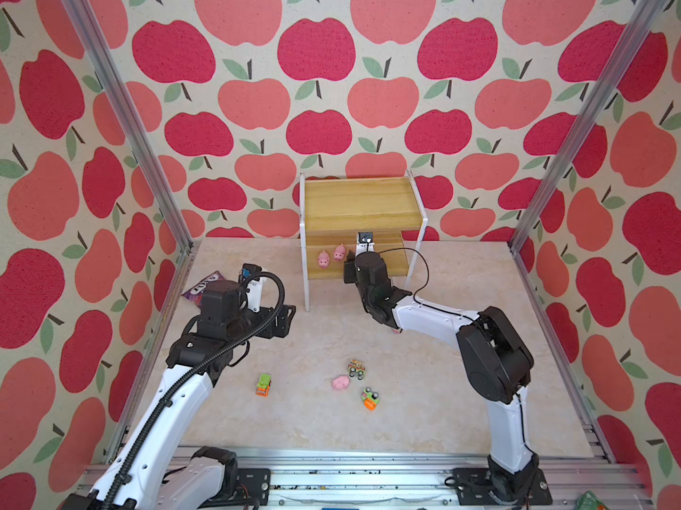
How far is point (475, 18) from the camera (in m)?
0.782
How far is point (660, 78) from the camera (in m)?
0.716
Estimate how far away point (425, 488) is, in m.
0.768
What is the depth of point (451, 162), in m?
1.041
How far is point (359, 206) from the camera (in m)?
0.854
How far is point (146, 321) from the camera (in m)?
1.029
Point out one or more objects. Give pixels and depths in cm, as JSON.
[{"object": "orange green toy car", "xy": [263, 387], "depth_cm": 87.8}, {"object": "yellow green toy car", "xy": [356, 368], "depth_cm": 90.3}, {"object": "orange toy car with eyes", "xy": [370, 398], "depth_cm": 86.0}, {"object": "purple candy bag", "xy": [195, 293], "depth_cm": 106.2}]
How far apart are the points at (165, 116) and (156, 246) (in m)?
0.392
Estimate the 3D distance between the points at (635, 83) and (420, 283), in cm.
70.1
